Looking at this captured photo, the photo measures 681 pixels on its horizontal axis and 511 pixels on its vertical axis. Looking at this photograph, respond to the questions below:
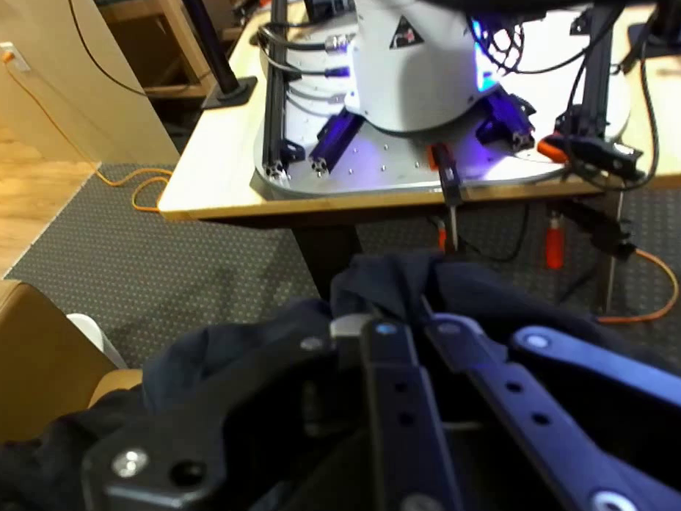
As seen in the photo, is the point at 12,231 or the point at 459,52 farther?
the point at 12,231

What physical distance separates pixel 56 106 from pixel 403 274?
211.0 cm

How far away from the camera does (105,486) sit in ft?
0.25

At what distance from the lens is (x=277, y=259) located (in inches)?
59.22

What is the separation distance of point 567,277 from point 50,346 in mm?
1090

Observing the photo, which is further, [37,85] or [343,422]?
[37,85]

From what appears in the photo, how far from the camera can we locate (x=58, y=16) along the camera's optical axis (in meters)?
1.57

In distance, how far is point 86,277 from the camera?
164.1cm

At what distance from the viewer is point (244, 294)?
1443 millimetres

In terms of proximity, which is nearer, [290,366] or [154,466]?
[154,466]

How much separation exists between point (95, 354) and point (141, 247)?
82.1 centimetres

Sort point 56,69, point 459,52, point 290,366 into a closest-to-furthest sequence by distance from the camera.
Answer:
point 290,366 < point 459,52 < point 56,69

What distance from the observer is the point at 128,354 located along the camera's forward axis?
4.553 feet

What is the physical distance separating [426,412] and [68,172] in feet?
7.71

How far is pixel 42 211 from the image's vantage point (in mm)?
1963

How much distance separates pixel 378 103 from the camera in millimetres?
645

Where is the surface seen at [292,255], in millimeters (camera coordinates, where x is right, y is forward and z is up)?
(-137, 1507, -1)

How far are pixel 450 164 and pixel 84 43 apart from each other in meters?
1.49

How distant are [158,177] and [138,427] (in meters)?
1.98

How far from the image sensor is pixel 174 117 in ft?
6.76

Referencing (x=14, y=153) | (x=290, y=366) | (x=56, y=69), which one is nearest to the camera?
(x=290, y=366)

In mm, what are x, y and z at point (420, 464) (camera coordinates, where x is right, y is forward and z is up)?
(11, 77, -29)

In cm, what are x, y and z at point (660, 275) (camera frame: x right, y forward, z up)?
(68.7, 123.2, -4.4)
